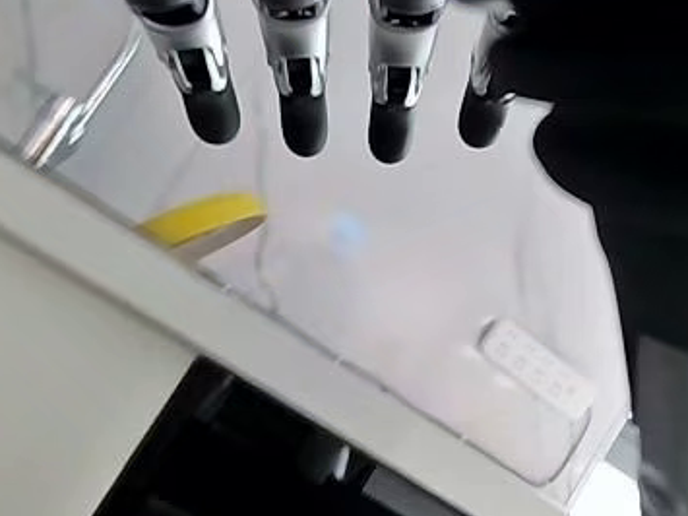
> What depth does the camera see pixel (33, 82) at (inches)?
35.8 in
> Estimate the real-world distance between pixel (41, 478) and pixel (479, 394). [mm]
691 mm
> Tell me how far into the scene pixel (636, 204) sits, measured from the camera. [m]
0.051 m
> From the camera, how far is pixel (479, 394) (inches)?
36.7 in
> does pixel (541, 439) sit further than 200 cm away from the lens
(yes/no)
No
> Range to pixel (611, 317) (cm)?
96.6 cm
